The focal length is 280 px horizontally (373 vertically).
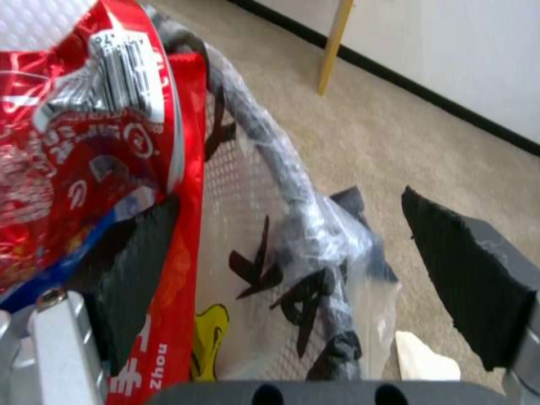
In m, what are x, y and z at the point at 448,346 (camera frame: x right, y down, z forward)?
(0.393, 0.237, 0.599)

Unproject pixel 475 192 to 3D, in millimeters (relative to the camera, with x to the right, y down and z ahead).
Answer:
(790, -31, 1050)

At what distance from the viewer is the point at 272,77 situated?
3.576ft

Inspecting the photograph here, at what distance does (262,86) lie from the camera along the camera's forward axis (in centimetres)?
102.8

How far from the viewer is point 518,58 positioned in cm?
133.9

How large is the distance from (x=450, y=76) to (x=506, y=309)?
5.551 feet

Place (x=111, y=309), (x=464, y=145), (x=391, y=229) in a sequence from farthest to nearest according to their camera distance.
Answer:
1. (x=464, y=145)
2. (x=391, y=229)
3. (x=111, y=309)

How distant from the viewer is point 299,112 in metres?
0.992

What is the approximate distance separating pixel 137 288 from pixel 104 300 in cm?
1.8

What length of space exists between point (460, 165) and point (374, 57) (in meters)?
0.612

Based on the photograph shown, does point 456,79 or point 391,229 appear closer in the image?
point 391,229

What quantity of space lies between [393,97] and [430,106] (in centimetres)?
25.3

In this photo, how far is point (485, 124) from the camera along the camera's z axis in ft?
4.861

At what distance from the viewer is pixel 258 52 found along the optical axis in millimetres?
1193

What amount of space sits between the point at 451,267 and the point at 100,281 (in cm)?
11.3

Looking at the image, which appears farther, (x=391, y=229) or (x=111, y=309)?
(x=391, y=229)

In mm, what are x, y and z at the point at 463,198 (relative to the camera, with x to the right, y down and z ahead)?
(707, -12, 995)

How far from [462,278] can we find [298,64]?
49.28 inches

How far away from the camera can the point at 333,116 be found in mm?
1064

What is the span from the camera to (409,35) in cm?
138.4

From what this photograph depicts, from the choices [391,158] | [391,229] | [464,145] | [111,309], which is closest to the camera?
[111,309]

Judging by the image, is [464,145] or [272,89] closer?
[272,89]

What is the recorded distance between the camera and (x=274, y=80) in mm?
1079
